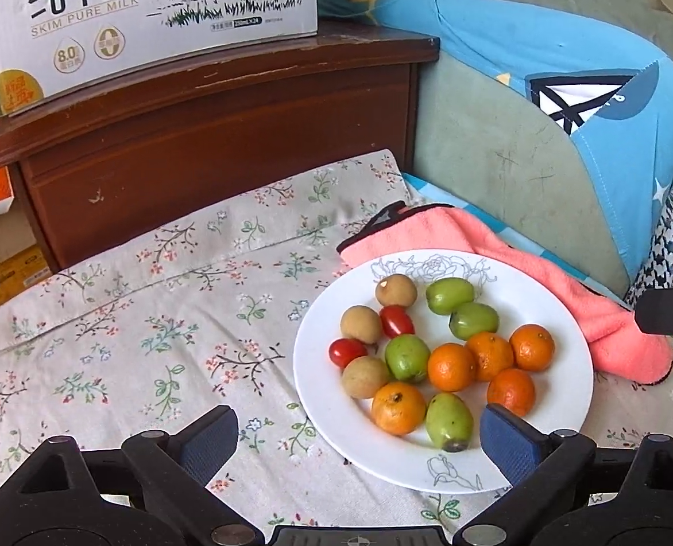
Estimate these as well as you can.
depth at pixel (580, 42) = 11.8 in
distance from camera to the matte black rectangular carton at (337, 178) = not in the image
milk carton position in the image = (142, 3)
